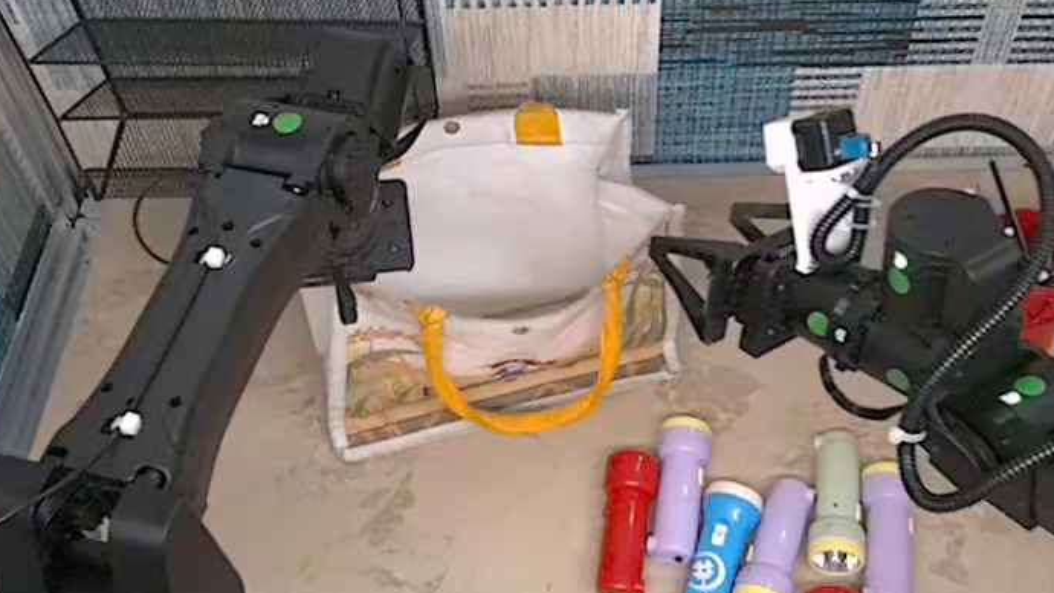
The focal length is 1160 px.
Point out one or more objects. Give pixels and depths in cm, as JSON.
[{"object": "purple flashlight", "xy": [683, 440], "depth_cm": 98.8}, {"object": "purple flashlight", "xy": [766, 581], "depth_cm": 90.7}, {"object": "blue flashlight", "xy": [726, 537], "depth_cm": 93.2}]
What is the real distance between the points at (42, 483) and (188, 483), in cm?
6.0
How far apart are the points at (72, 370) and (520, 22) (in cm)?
53.8
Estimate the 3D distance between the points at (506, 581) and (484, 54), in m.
0.521
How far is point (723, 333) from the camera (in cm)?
72.8
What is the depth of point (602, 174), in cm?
93.4
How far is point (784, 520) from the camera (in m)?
0.946
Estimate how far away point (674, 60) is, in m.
1.177
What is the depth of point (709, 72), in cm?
118.2
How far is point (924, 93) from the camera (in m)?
1.217
